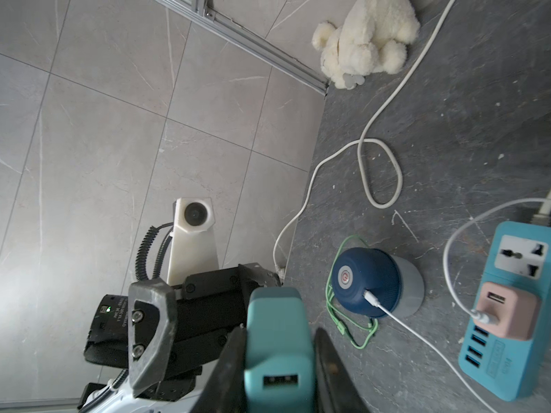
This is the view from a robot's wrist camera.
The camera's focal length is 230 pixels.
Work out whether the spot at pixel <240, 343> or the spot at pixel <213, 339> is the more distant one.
The spot at pixel <213, 339>.
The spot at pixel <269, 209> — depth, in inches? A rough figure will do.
Around 31 in.
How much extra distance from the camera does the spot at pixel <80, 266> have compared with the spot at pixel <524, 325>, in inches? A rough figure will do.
Around 16 in.
